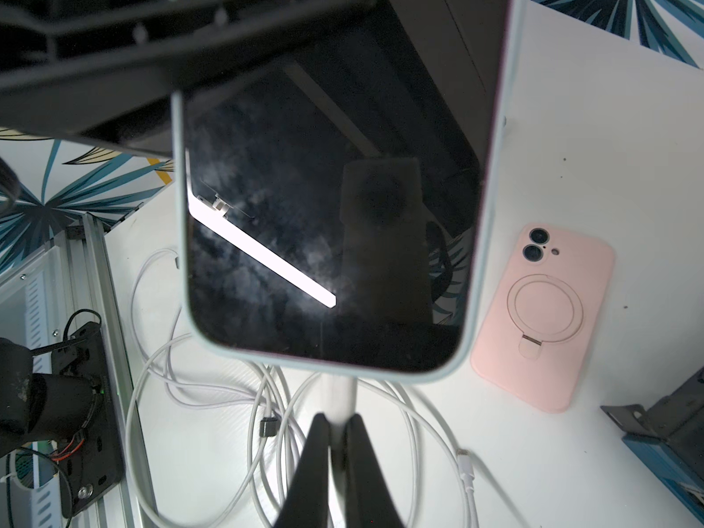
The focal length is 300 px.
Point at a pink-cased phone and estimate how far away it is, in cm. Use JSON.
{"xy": [535, 331], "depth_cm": 26.0}
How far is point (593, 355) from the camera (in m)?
0.250
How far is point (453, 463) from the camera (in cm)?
24.4
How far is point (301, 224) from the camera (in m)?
0.067
